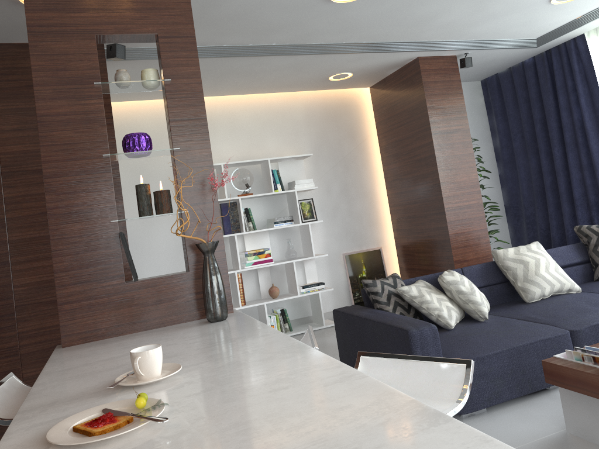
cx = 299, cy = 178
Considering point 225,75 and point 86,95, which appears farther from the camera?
point 225,75

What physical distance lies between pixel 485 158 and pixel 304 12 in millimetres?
3817

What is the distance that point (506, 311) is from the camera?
3541mm

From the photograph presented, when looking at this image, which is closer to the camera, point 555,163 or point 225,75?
point 225,75

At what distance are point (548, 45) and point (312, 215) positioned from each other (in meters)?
3.07

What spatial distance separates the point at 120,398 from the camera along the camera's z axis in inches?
51.0

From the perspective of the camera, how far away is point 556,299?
3.59m

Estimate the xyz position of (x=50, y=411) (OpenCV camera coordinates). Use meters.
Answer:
(-0.61, 0.57, 1.27)

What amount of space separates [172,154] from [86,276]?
654 mm

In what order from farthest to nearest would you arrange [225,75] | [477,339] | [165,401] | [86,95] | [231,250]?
[231,250], [225,75], [477,339], [86,95], [165,401]

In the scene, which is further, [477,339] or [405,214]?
[405,214]

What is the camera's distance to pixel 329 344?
4.62 meters

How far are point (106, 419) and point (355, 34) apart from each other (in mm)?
3611

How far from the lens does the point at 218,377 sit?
1353 millimetres

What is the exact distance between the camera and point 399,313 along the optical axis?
10.8 feet

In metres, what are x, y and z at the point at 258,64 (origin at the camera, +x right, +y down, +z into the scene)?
(-0.36, -1.01, 4.56)

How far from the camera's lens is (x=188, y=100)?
2439 mm

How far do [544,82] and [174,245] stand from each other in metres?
4.34

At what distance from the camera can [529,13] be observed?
430cm

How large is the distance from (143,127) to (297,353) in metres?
4.23

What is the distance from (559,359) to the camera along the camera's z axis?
2334 mm

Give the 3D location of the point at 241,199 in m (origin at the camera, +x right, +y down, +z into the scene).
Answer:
(-0.61, 0.22, 5.43)

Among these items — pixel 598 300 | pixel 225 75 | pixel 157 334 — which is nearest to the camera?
pixel 157 334
